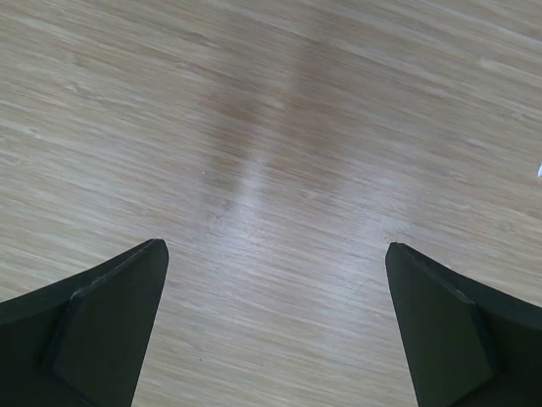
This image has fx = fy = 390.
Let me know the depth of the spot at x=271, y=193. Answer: approx. 247 millimeters
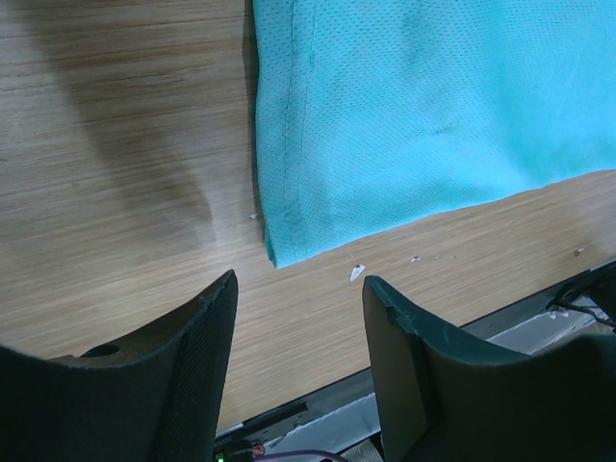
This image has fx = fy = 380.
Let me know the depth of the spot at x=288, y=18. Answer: approx. 101 millimeters
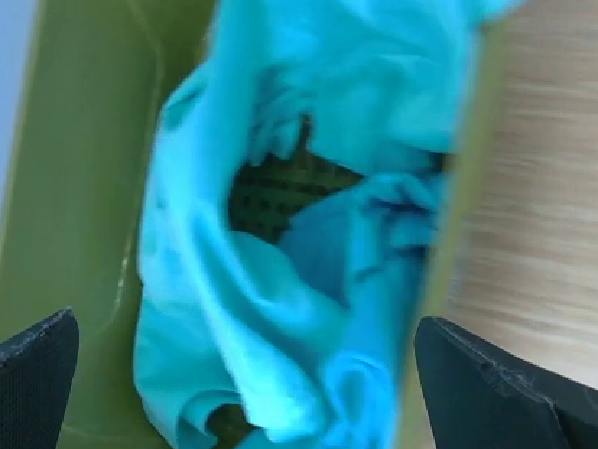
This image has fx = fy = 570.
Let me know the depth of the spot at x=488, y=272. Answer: approx. 386 millimeters
